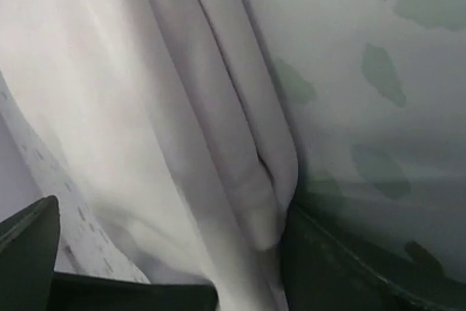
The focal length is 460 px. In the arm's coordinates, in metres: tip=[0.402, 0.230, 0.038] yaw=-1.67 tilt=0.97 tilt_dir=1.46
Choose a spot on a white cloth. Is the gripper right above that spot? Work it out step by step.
White cloth: at (194, 186)
Where the gripper would land: (240, 166)
Gap right in the image ≈ 0.010 m, ignoring height (the point only appears left of the landing spot because of the viewpoint)
Gap up in the image ≈ 0.020 m, ignoring height (the point only appears below the landing spot because of the viewpoint)
Image right, in the arm's axes = (cos(yaw), sin(yaw)) = (cos(-1.67), sin(-1.67)) = (-0.099, -0.995)
Image up, in the arm's axes = (-sin(yaw), cos(yaw)) = (0.995, -0.099)
Move = gap right × image right + gap up × image up = 0.010 × (-0.099, -0.995) + 0.020 × (0.995, -0.099) = (0.019, -0.012) m
Target = tip + move = (0.402, 0.230) + (0.019, -0.012) = (0.421, 0.218) m
Length of the move = √(0.019² + (-0.012)²) = 0.022 m
Lined up (within 0.02 m)? 0.022 ≥ 0.02, so no
